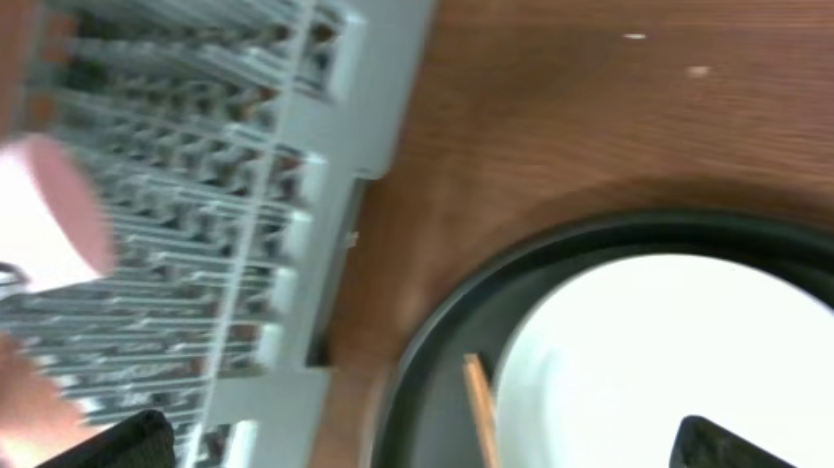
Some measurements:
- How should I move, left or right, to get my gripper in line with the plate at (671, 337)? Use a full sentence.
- To bring the tool in line with the plate at (671, 337), nudge it right.
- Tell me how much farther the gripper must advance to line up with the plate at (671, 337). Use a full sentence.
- In the gripper's forward direction, the gap from the tips to the plate at (671, 337) measures 155 mm.
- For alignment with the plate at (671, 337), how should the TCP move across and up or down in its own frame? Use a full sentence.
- Aligning the claw with the plate at (671, 337) in the end effector's frame takes 128 mm right and 83 mm down.
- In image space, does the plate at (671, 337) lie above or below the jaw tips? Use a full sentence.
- The plate at (671, 337) appears above the jaw tips in the picture.
